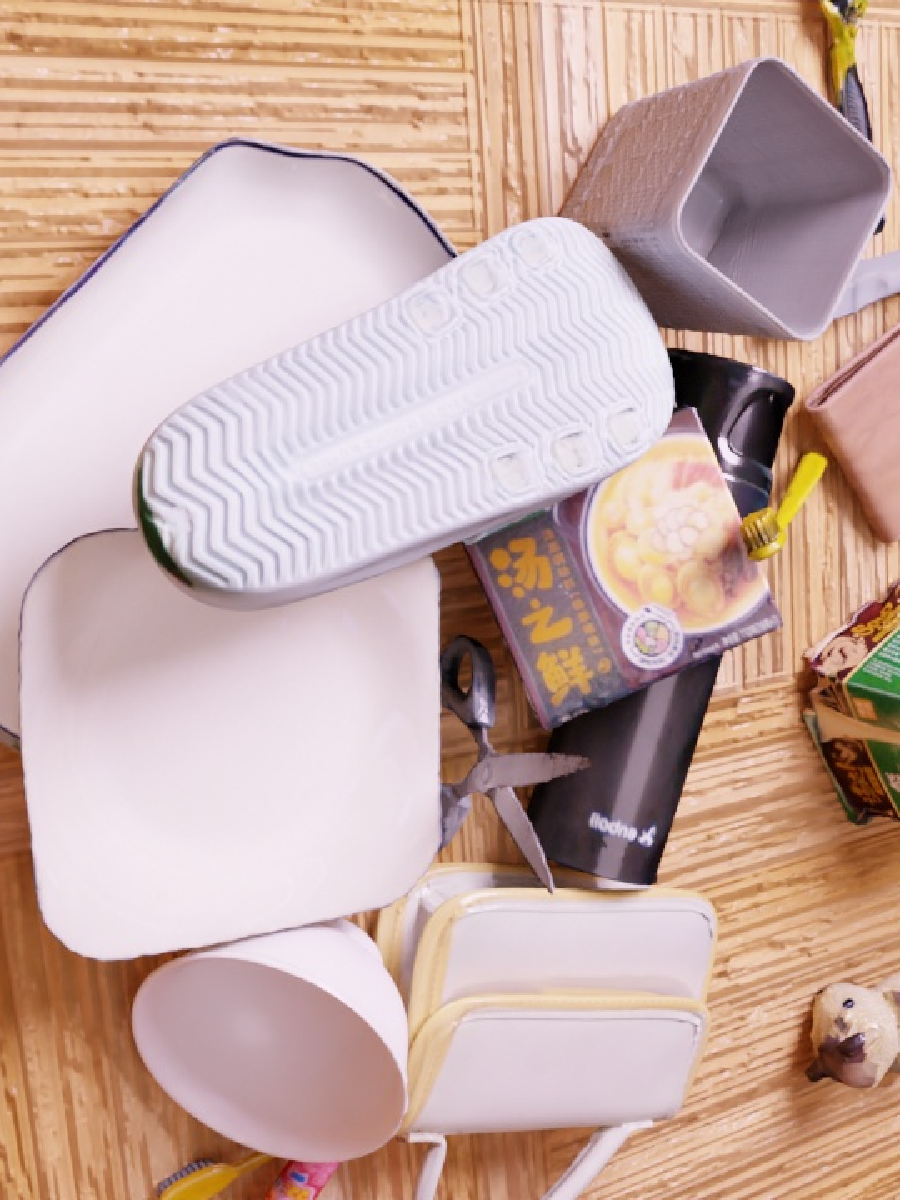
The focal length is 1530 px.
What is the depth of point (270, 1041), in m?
0.605
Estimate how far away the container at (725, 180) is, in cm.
66.9
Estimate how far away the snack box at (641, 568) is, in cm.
66.0
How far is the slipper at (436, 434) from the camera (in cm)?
58.3
